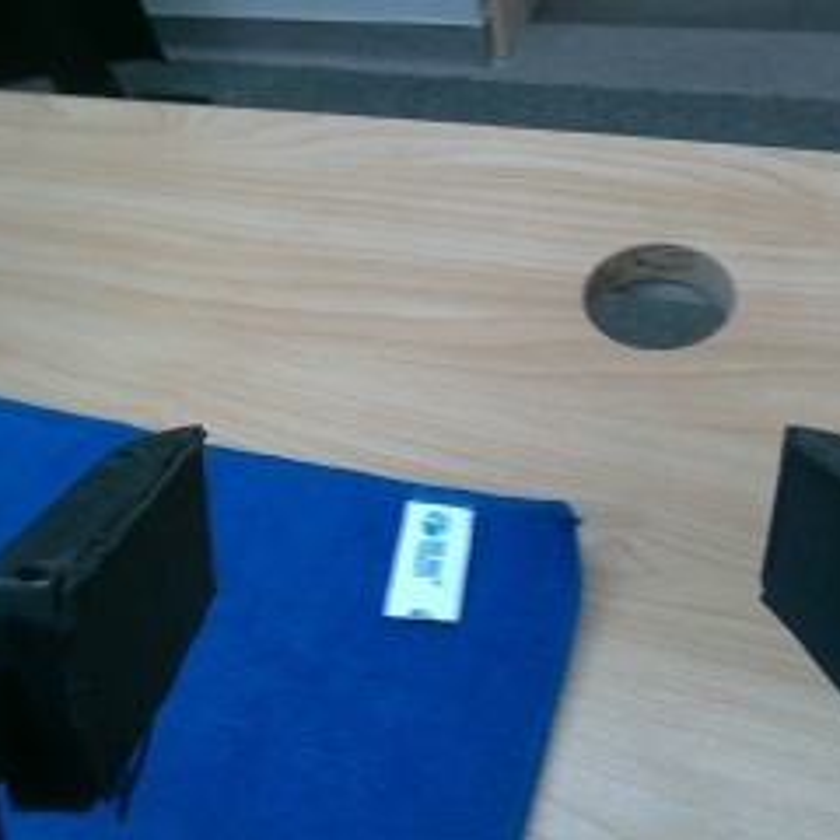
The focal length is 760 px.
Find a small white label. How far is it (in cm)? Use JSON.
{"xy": [435, 544], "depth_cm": 21.7}
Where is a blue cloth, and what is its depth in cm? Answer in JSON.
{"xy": [358, 722], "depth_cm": 19.2}
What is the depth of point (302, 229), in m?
0.316
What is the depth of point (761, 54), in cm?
128.8
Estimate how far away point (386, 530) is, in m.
0.223
